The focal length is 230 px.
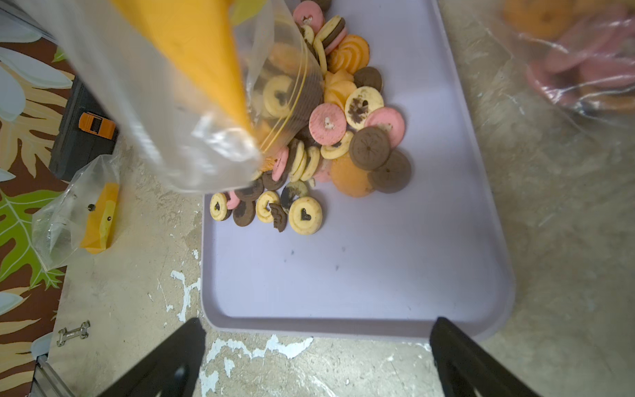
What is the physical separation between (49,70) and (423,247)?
3.002 ft

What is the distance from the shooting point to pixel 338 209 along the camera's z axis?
0.637ft

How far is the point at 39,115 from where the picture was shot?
1.838ft

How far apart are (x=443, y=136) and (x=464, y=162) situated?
2.1 centimetres

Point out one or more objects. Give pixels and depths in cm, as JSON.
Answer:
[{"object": "nearly empty bag", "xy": [76, 214], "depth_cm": 37.8}, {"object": "lavender tray", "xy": [344, 272], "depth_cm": 18.2}]

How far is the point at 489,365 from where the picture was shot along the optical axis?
6.9 cm

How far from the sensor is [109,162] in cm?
43.3

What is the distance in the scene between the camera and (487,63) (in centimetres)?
15.7

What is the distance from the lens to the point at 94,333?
409 mm

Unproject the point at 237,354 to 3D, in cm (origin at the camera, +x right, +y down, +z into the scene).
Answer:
(-8.0, 14.4, 23.0)

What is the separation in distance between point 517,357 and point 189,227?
1.099 ft

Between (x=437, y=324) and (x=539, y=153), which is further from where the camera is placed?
(x=539, y=153)

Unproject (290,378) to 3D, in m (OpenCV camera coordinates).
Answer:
(-0.023, 0.141, 0.196)

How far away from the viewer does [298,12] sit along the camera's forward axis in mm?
221

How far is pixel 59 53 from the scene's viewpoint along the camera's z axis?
0.594 metres

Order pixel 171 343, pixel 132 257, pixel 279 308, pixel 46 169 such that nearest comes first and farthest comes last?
pixel 171 343 → pixel 279 308 → pixel 132 257 → pixel 46 169

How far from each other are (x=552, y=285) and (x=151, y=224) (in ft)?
1.489

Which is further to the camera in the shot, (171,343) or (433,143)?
(433,143)
